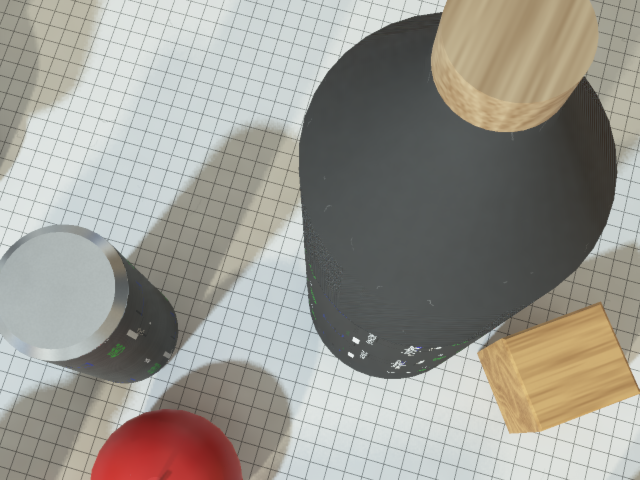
**How far away from the viewer does the block at pixel (558, 371) sit in millimetres? No need to be exact. Answer in JSON.**
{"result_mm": 398}

**what depth is the bottle at pixel (451, 178) at
(in millimetres) No need to be exact. Answer in JSON.**
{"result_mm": 201}

**Find the depth of the spot at pixel (548, 353). (in millimetres) No need to be exact. Answer in JSON.**
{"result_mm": 400}

**Please tell me the depth of the can at pixel (84, 306) as seen from the camera. (in millimetres) No need to be exact. Answer in JSON.**
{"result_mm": 337}

**Give me the depth of the spot at pixel (418, 374). (in millimetres) No need to be exact. Answer in JSON.**
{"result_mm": 458}

**Which object, the spot at pixel (70, 252) or the spot at pixel (559, 1), has more distance to the camera? Answer in JSON.**
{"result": "spot at pixel (70, 252)"}

**Of the spot at pixel (72, 331) and the spot at pixel (491, 28), which sits deeper in the scene? Answer in JSON.**
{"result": "spot at pixel (72, 331)"}

**What's the distance to the spot at pixel (615, 399) from the camera position in millimetres? No need to be exact. Answer in JSON.**
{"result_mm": 395}

